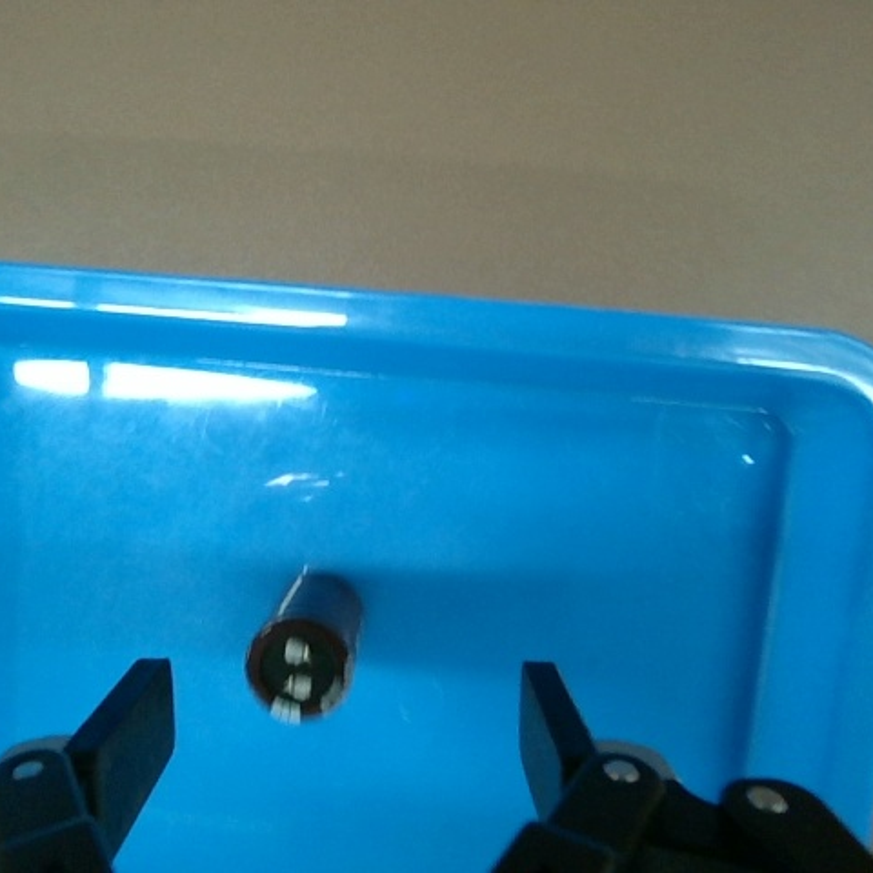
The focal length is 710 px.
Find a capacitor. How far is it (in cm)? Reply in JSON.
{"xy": [301, 659], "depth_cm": 19.0}
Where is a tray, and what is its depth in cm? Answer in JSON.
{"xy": [79, 471], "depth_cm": 23.8}
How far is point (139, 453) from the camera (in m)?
0.236
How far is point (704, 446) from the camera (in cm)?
22.9
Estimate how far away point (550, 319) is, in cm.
19.8
